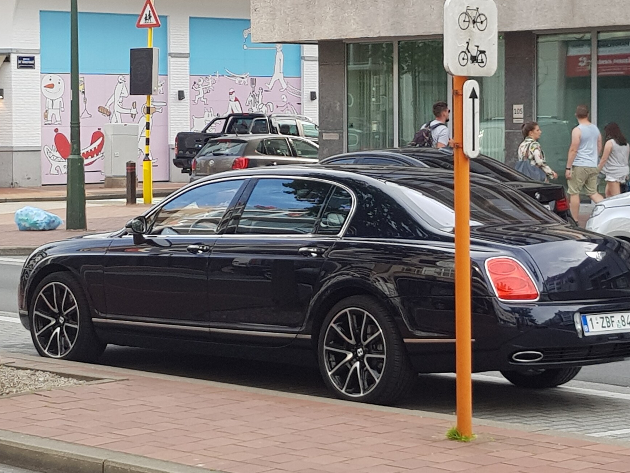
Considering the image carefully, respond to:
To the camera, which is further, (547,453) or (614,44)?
(614,44)

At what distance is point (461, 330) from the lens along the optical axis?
7133 mm

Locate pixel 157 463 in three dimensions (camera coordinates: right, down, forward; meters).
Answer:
(-0.79, 1.13, 6.77)

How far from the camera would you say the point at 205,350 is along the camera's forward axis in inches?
380

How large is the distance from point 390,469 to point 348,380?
216cm

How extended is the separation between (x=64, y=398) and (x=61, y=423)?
0.82m

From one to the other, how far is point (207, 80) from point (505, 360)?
120 ft

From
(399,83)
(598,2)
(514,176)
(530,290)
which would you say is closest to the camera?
(530,290)

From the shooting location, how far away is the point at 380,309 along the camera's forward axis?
337 inches

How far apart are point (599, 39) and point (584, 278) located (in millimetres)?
16073

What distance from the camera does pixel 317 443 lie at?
7181 mm

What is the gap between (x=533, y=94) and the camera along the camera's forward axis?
80.7 ft

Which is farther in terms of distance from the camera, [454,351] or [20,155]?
[20,155]

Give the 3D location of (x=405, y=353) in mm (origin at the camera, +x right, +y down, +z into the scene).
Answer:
(564, 729, 8458)

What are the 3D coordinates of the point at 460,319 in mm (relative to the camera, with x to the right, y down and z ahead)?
(766, 439, 7112)

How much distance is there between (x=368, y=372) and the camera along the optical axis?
8644 millimetres

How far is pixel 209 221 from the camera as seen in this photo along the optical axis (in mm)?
9761

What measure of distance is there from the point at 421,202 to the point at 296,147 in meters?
21.1

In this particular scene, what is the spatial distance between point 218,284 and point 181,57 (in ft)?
113

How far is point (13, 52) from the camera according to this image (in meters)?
39.5

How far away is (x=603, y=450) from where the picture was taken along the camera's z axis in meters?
6.94

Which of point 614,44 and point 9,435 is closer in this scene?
point 9,435

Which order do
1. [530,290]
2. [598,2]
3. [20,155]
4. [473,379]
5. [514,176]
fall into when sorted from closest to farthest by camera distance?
[530,290] < [473,379] < [514,176] < [598,2] < [20,155]
